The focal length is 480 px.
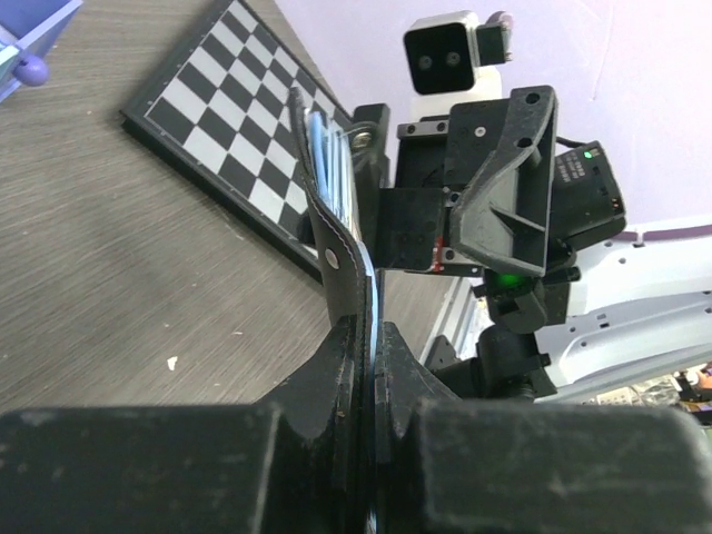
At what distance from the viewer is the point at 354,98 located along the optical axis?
2.485 ft

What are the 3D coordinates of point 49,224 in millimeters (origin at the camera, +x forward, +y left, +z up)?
(309, 194, 27)

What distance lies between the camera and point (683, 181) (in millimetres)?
648

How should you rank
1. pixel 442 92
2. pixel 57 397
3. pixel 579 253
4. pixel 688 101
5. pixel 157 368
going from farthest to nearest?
pixel 688 101, pixel 579 253, pixel 157 368, pixel 442 92, pixel 57 397

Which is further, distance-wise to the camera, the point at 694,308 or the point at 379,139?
the point at 694,308

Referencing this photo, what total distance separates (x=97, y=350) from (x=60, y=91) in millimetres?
199

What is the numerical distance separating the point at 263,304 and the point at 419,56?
0.792ft

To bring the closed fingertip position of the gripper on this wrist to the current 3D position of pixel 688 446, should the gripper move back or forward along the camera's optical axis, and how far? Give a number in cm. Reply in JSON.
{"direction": "back", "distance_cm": 11.8}

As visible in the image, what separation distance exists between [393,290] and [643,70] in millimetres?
437

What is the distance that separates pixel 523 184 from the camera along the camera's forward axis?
0.24 metres

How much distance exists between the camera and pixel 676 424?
0.03m

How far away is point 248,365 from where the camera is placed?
1.257 ft

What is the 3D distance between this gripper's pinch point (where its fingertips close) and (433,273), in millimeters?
140

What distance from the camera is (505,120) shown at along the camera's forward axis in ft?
0.86

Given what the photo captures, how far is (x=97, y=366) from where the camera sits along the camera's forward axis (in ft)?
0.96

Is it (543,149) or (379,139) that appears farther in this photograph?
(379,139)

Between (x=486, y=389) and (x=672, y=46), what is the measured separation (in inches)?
19.50

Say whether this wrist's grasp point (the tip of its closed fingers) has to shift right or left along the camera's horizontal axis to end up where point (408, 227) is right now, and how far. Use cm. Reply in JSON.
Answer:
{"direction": "right", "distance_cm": 2.9}

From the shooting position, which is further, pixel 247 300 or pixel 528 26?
pixel 528 26

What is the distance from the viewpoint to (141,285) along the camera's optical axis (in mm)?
341

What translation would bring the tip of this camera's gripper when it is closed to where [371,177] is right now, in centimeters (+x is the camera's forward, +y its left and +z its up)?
(12.0, -0.7, 6.9)

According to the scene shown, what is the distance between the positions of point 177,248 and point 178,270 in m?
0.02

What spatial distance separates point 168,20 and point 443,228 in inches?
15.79

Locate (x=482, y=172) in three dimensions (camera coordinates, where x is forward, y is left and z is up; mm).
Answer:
(211, -56, 42)

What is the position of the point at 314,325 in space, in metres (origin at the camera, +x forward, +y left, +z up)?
(0.466, 0.040, -0.056)

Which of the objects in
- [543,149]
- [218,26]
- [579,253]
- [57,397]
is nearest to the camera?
[543,149]

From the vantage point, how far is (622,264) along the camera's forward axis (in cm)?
36.4
